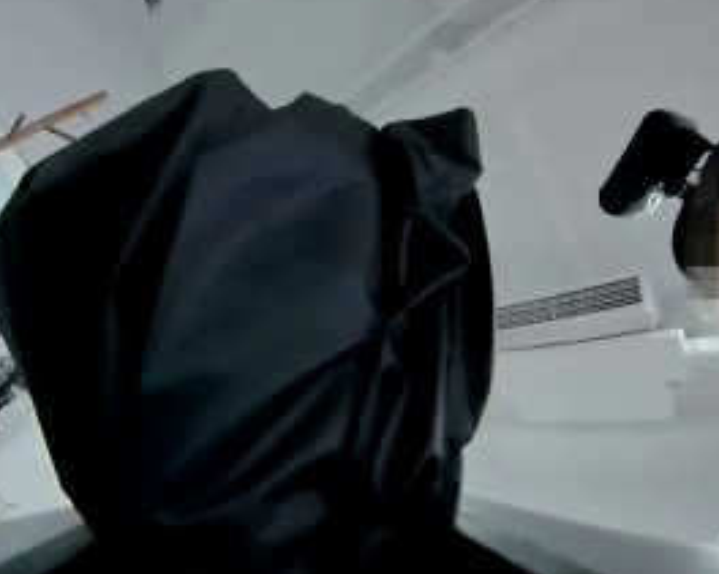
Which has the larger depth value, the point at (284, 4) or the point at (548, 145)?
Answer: The point at (284, 4).
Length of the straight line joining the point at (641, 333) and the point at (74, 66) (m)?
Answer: 4.93 m.
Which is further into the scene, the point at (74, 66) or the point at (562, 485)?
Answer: The point at (74, 66).
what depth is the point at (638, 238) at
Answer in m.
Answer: 2.07 m.
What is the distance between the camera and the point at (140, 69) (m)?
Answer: 3.54 m.
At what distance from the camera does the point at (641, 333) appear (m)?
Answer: 1.81 m.
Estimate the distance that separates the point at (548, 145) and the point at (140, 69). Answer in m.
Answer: 3.81 m.
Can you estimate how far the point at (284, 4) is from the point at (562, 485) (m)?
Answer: 3.63 m.
